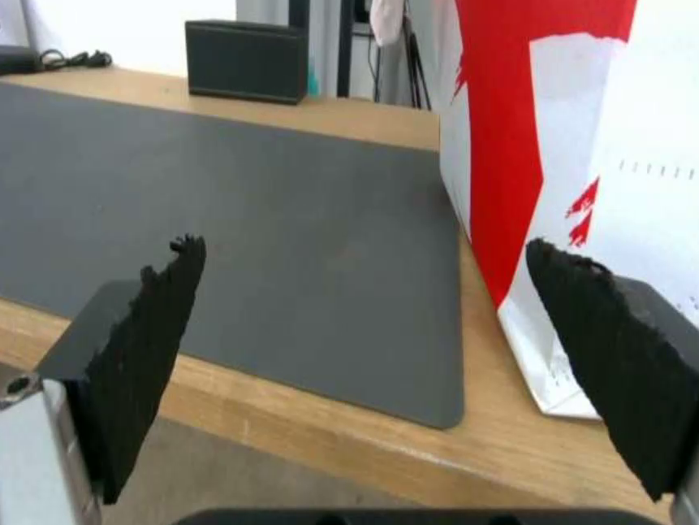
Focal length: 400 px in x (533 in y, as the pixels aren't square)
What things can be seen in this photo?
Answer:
A wooden table with a dark grey mat, a red and white bag, a black box-shaped object and a dark cable can be seen, along with the gripper's black fingers.
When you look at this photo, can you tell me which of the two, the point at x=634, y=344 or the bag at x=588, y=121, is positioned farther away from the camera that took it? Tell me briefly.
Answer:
The farther one is the bag at x=588, y=121.
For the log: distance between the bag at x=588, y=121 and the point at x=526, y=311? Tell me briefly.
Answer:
It's about 0.083 m.
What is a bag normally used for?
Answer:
Holding and carrying things.
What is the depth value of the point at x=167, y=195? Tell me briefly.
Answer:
That's 0.378 m.
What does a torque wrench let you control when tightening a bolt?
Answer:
How much turning force is applied.
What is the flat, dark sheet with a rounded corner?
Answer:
It is a mat lying on the table.
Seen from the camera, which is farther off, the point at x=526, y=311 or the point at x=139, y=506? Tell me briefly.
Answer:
My answer is the point at x=139, y=506.
